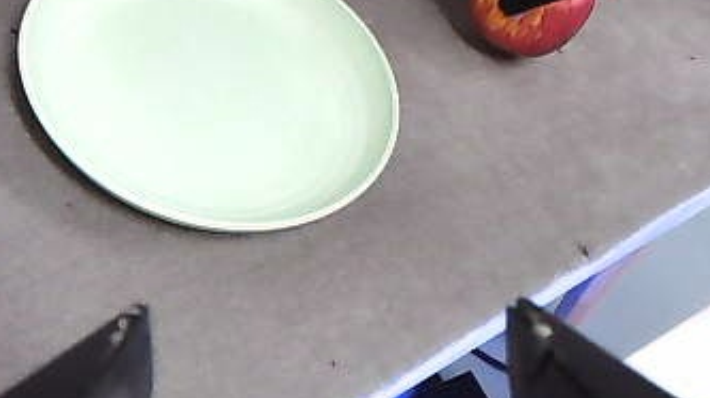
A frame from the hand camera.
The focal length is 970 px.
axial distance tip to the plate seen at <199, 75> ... 15.0in.
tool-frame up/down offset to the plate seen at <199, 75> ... Down by 3.0in.
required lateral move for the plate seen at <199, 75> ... Left.
